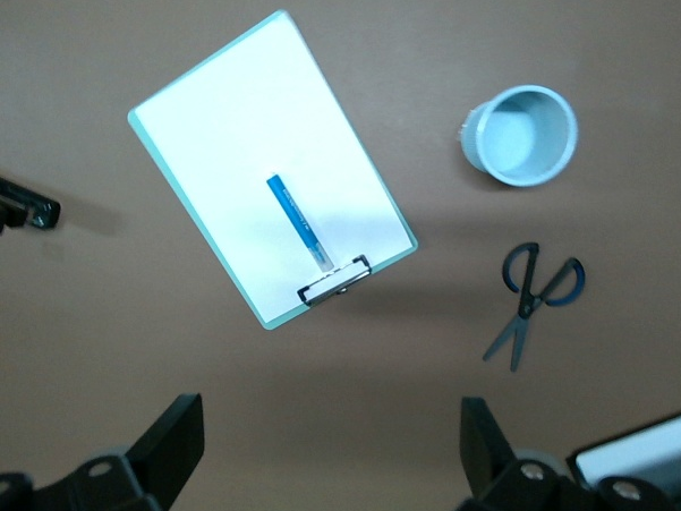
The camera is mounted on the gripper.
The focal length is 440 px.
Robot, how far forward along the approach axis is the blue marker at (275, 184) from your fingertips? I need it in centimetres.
Around 35.6 cm to go.
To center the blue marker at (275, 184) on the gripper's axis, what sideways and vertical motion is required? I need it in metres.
Move the gripper 0.089 m left and 0.094 m up.
